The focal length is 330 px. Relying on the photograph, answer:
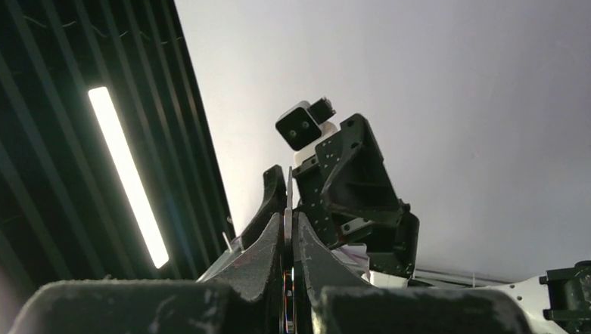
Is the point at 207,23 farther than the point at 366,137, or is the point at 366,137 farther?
the point at 207,23

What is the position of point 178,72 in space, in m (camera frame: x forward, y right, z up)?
(2.290, -0.815, 0.655)

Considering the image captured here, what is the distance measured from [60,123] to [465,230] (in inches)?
74.09

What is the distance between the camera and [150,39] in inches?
84.44

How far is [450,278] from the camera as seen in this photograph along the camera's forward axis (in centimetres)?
81.5

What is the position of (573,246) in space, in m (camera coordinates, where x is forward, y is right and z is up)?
(0.677, 0.593, -0.170)

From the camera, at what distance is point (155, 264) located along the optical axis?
203.3 cm

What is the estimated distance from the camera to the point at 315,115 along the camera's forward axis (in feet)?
1.16

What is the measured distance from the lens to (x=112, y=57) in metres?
1.93

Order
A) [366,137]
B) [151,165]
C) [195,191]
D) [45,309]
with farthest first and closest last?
[195,191] → [151,165] → [366,137] → [45,309]

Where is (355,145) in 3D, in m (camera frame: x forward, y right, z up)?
(0.276, 0.051, 0.018)

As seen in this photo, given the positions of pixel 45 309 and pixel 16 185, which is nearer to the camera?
pixel 45 309

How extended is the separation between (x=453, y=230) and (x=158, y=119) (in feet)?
6.40

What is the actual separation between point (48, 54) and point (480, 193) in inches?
79.67

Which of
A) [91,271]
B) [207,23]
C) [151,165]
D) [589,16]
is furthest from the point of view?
[151,165]

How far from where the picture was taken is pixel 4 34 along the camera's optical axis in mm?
1512

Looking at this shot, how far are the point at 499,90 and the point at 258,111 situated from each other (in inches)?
21.66

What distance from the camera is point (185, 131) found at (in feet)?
7.77

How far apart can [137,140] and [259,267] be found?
2.17 metres

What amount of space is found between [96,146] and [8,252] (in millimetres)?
638

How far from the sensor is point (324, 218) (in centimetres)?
29.9

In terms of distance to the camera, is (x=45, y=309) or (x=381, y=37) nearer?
(x=45, y=309)

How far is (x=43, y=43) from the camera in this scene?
1659mm
